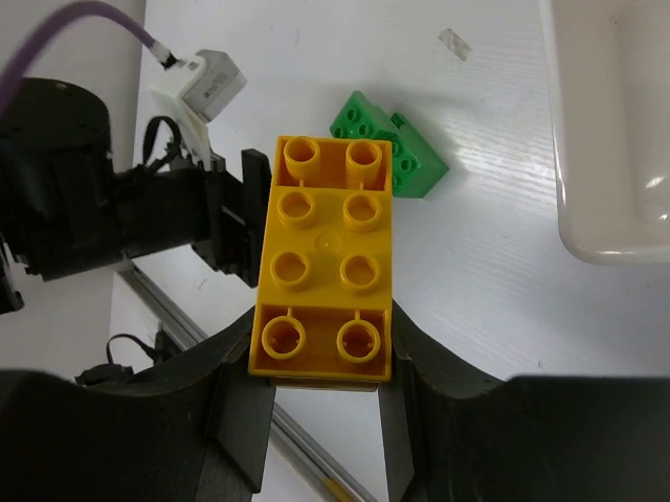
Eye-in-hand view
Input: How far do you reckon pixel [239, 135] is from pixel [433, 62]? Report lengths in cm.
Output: 25.4 cm
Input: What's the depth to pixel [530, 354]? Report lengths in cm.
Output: 26.9 cm
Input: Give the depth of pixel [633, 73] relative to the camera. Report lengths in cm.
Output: 22.0 cm
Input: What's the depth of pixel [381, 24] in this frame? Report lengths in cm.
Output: 33.1 cm
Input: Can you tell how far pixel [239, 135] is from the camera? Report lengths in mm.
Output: 474 mm
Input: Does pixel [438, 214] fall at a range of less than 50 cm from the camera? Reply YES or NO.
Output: YES
